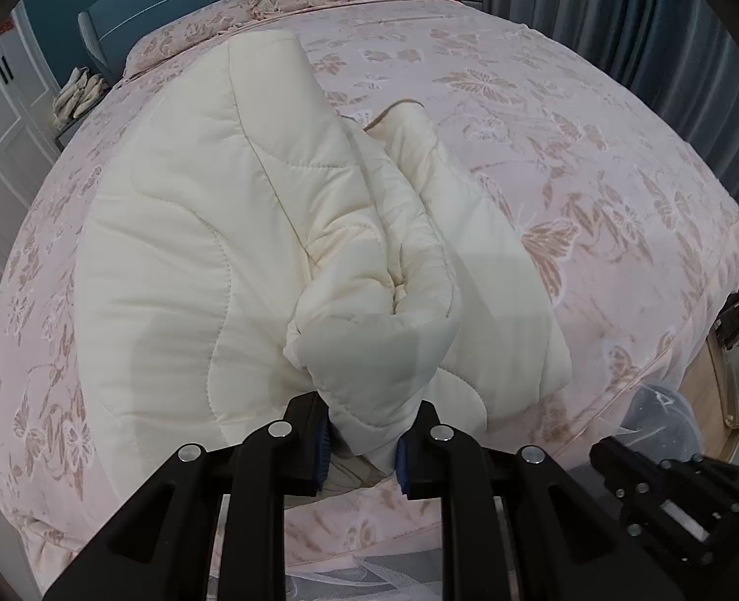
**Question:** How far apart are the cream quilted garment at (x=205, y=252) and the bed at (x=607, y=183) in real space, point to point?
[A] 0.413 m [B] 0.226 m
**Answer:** [A]

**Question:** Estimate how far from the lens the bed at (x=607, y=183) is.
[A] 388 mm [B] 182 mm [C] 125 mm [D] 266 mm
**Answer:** [D]

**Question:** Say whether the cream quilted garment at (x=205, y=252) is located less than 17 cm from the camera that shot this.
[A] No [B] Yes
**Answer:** [B]

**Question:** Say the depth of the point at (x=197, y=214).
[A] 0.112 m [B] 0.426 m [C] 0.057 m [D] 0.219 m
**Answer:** [A]

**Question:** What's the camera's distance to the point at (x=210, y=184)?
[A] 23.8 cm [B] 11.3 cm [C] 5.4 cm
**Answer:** [B]

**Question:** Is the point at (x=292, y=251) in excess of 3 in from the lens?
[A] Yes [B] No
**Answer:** [A]

